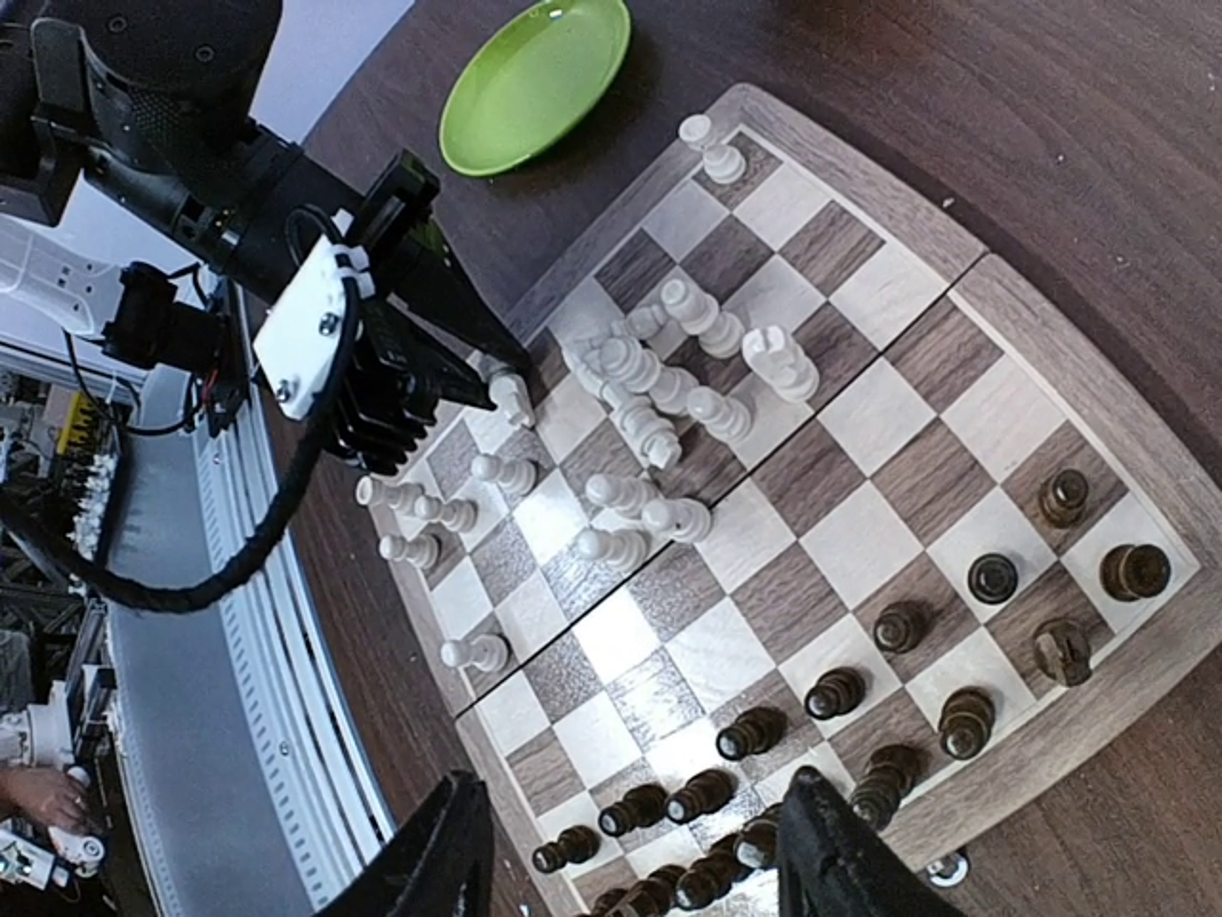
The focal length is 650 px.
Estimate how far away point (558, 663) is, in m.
0.246
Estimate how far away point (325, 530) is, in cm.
39.6
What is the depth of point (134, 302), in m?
0.442
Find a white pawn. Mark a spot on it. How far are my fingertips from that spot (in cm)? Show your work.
Where the fingertips would meet: at (631, 800), depth ~ 9.2 cm
White pawn: at (516, 476), depth ~ 26.9 cm
Forward = object depth - fingertip depth = 26.9 - 9.2 = 17.7 cm
Right of the fingertips ~ -4.5 cm
Down from the fingertips ~ -4.5 cm
Straight-line distance = sqrt(forward**2 + right**2 + down**2) = sqrt(17.7**2 + (-4.5)**2 + (-4.5)**2) = 18.8 cm
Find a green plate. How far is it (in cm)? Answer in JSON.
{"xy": [548, 65], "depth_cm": 36.3}
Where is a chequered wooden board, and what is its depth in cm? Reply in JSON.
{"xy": [860, 501], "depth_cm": 19.8}
